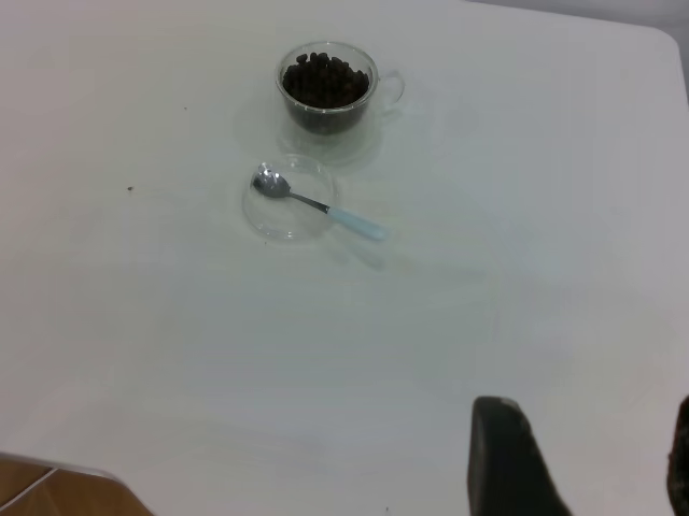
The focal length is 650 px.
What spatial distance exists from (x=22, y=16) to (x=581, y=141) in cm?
58.7

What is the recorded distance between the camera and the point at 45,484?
4.103 feet

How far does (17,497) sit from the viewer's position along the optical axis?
1236 millimetres

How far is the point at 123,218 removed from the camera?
0.563 metres

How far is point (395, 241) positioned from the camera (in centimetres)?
55.9

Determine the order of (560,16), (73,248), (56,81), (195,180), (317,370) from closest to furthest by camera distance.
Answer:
(317,370) < (73,248) < (195,180) < (56,81) < (560,16)

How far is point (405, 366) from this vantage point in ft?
1.632

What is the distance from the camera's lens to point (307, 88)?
1.831ft

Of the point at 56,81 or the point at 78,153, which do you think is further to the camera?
the point at 56,81

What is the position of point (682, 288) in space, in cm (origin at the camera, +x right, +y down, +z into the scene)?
(28.2, 2.0, 54.3)

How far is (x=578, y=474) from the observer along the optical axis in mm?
458

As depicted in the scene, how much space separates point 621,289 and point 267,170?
31.8 cm

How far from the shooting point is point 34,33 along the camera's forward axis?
0.683 metres

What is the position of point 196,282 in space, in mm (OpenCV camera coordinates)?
(-115, 15, 531)

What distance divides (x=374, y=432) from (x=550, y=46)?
0.463 metres

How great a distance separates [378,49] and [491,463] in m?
0.641

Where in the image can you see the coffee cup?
(326, 90)

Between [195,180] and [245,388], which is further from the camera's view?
[195,180]
